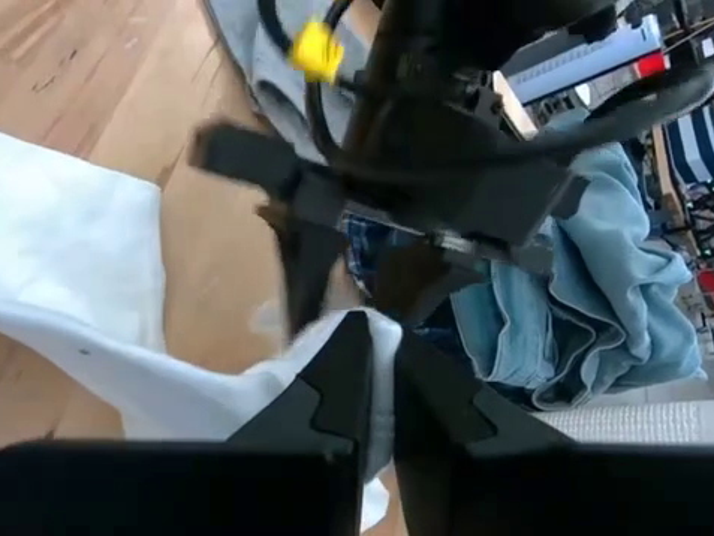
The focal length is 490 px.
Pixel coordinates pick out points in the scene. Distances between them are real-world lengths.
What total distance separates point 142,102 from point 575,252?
33.1cm

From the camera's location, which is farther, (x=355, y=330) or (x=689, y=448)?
(x=355, y=330)

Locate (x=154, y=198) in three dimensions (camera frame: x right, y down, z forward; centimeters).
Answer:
(-11.4, -3.9, 26.8)

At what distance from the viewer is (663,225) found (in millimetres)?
2972

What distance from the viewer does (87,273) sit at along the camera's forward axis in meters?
0.23

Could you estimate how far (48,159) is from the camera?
227mm

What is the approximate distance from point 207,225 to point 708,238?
3.51m

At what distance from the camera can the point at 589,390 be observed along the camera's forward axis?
39.3 centimetres

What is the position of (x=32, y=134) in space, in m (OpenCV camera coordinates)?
(-0.156, -0.065, 0.223)

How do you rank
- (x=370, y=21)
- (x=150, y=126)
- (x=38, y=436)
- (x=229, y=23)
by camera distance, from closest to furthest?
(x=38, y=436), (x=150, y=126), (x=229, y=23), (x=370, y=21)

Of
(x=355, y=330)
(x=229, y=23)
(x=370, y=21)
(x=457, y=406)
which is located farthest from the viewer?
(x=370, y=21)

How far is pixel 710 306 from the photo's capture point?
404.6 centimetres

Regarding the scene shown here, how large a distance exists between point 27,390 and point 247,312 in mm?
129

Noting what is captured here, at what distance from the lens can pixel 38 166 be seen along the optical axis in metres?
0.22

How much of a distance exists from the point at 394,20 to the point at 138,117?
159 mm

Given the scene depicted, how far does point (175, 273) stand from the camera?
270 mm

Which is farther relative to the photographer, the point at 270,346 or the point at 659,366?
the point at 659,366

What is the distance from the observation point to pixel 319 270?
0.21 meters

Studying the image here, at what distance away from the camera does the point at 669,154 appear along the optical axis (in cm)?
277.5

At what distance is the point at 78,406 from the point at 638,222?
16.04 inches

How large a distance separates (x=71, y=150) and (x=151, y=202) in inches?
1.88

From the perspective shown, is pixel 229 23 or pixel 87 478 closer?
pixel 87 478

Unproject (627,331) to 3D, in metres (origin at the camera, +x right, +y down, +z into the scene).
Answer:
(0.208, 0.049, 0.385)
